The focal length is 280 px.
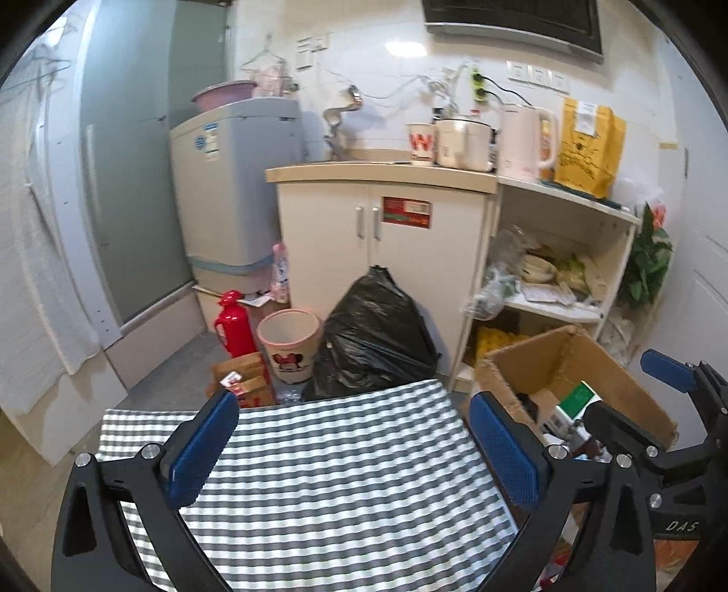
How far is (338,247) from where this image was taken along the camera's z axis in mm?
917

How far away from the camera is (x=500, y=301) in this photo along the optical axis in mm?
688

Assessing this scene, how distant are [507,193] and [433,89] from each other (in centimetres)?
49.9

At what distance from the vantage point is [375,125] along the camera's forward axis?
1.010m

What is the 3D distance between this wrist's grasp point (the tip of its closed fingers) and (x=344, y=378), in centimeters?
75.1

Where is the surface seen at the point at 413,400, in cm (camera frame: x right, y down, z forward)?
(8.8, 12.8, 38.9)

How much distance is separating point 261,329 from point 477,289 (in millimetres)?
778

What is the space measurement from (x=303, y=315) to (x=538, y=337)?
91.4cm

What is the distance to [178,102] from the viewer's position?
0.858 meters

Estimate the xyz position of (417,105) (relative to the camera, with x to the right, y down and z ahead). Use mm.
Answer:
(260, -838, 890)

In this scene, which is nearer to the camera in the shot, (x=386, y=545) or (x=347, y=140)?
(x=386, y=545)

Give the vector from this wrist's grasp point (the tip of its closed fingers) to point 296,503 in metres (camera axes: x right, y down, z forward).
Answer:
(-0.065, 0.184, 0.133)

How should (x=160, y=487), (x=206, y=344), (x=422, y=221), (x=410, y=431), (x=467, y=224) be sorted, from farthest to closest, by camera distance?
(x=206, y=344) > (x=422, y=221) > (x=467, y=224) > (x=410, y=431) > (x=160, y=487)

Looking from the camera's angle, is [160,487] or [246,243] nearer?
[160,487]

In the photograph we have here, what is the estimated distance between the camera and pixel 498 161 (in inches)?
26.48

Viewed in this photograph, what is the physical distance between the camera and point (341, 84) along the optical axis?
3.129ft

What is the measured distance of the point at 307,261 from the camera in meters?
1.004

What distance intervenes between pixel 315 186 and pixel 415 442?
789 mm

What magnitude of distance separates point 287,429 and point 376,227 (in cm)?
64.6

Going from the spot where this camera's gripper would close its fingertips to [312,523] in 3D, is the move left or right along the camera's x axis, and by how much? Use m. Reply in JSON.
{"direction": "left", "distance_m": 0.044}

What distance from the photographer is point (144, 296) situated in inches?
41.15

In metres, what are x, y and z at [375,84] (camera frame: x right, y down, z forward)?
(0.095, -0.969, 0.901)

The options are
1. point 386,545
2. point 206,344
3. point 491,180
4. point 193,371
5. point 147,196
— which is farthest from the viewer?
point 206,344

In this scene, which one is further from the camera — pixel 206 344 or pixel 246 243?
pixel 206 344

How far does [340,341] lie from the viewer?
34.33 inches

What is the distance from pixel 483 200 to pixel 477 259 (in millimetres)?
173

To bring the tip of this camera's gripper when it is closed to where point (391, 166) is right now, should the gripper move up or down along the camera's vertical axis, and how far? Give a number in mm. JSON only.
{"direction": "up", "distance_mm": 433}
